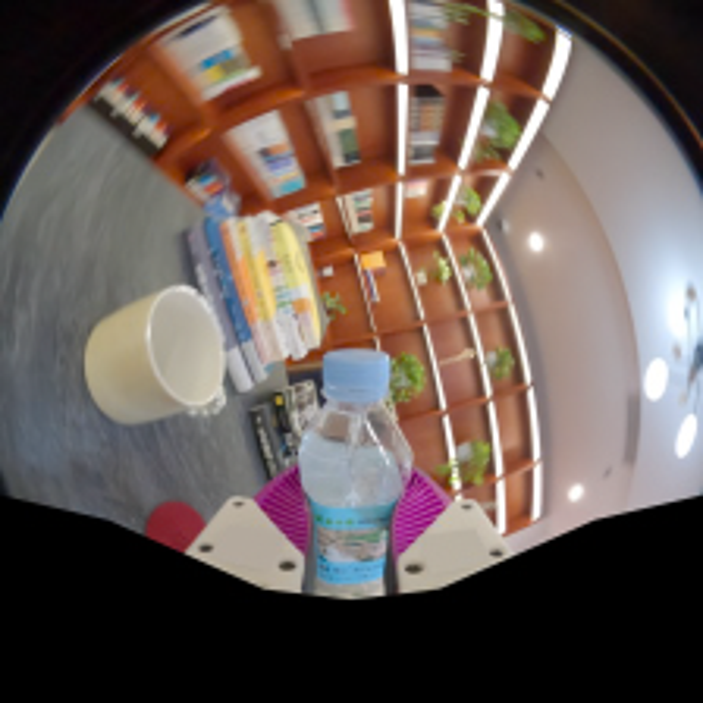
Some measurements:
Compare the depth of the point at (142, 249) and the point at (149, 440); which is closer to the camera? point at (149, 440)
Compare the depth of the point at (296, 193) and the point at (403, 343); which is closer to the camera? point at (296, 193)
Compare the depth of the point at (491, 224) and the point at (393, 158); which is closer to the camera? point at (393, 158)
